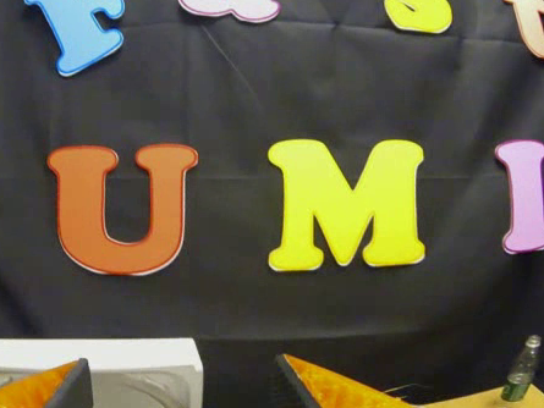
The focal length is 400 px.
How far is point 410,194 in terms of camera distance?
0.786 meters

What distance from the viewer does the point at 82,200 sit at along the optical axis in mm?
717

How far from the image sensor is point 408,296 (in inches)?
30.77

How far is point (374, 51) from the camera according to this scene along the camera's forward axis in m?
0.755

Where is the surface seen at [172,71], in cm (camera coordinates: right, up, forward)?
(-19.3, 30.7, 73.1)

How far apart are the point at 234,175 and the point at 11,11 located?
2.293 ft

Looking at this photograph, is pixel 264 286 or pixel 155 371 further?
pixel 264 286

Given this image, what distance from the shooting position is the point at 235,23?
2.414 feet

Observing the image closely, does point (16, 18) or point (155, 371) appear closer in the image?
point (155, 371)

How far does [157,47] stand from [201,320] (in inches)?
25.44

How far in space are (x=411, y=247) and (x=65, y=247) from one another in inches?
28.31

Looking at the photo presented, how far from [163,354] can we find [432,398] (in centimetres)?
82.2

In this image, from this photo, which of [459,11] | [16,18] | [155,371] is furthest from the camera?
[459,11]

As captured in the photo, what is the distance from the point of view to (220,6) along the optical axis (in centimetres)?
72.7

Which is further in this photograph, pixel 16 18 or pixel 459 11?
pixel 459 11

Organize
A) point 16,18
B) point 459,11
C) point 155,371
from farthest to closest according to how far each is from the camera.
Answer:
1. point 459,11
2. point 16,18
3. point 155,371

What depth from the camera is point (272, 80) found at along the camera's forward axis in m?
0.755

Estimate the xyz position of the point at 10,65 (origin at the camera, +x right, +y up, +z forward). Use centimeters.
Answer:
(-56.8, 35.7, 67.2)

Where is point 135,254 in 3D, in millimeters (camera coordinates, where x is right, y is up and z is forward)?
(-269, -117, 735)

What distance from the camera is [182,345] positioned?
0.316 meters

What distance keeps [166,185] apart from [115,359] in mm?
509

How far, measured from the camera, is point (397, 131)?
0.780 meters

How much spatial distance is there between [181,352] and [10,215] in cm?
61.1
